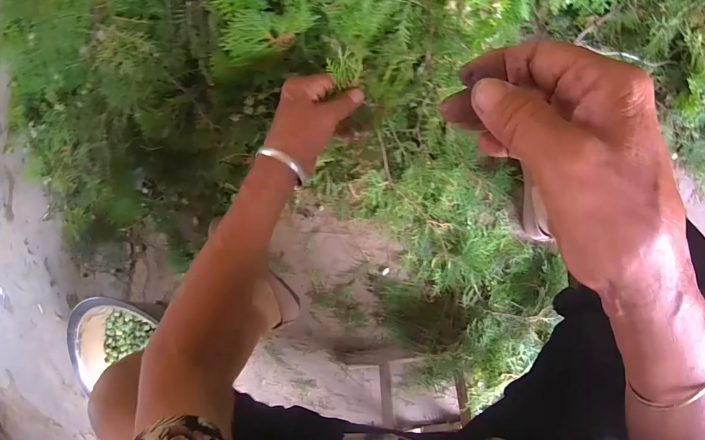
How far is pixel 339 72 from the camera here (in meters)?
0.355

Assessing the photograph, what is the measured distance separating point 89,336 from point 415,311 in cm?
73.8

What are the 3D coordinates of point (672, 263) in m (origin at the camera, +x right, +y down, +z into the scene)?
(0.114, 0.021, 0.102)

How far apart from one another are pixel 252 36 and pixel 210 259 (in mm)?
251

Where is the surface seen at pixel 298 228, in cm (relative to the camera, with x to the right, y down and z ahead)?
(-9.7, 1.7, 68.4)

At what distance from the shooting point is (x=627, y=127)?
0.341 feet

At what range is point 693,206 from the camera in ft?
1.757

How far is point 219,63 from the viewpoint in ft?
1.416

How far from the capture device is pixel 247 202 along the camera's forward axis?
0.320 meters

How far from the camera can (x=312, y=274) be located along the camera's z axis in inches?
27.58

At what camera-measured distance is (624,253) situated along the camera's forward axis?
0.346ft

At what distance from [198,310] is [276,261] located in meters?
0.442

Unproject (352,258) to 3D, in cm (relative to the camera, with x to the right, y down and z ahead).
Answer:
(0.0, 6.9, 67.7)

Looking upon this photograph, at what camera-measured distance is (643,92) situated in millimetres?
105

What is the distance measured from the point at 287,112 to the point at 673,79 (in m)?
0.640

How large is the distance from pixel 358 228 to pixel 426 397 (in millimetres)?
371

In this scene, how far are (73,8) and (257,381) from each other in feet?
2.486

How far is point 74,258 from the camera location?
0.804m
